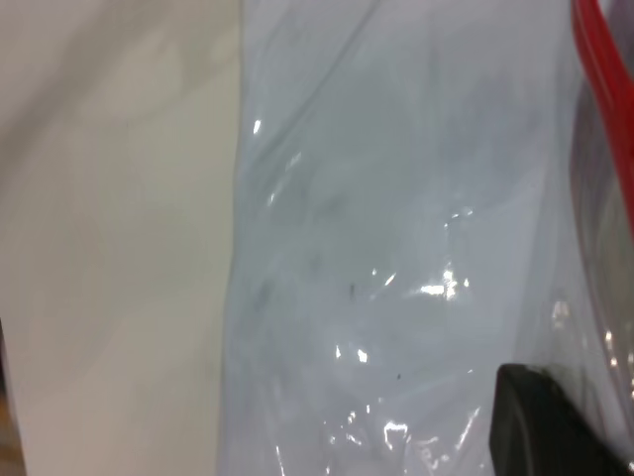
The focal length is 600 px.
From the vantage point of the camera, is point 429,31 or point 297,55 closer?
point 429,31

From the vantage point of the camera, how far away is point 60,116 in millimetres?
449

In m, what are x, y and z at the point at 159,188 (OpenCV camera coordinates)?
(-0.084, -0.030, 0.337)

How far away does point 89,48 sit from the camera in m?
0.451

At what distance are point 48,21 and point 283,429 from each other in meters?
0.443

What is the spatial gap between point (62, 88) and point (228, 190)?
0.238 metres

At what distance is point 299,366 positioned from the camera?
0.238 meters

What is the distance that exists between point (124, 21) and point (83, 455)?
0.946 feet

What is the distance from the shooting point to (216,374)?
0.869 ft

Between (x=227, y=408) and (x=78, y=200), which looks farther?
(x=78, y=200)

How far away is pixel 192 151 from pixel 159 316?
91 mm

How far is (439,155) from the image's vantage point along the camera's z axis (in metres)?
0.224

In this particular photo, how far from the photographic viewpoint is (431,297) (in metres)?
0.210

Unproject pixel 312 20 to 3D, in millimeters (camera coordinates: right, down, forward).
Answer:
(0, -107, 291)

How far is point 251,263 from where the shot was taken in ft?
0.888

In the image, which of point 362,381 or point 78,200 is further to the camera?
point 78,200

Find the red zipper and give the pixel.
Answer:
(604, 89)

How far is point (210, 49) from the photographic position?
1.129 ft
